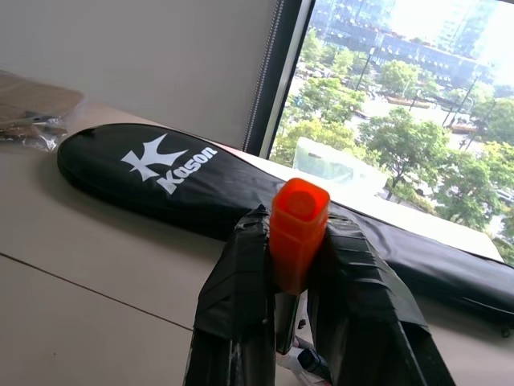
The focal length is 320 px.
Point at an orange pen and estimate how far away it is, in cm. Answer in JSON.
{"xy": [299, 217], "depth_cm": 6.8}
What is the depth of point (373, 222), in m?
0.424
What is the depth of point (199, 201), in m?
0.369
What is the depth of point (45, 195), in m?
0.378
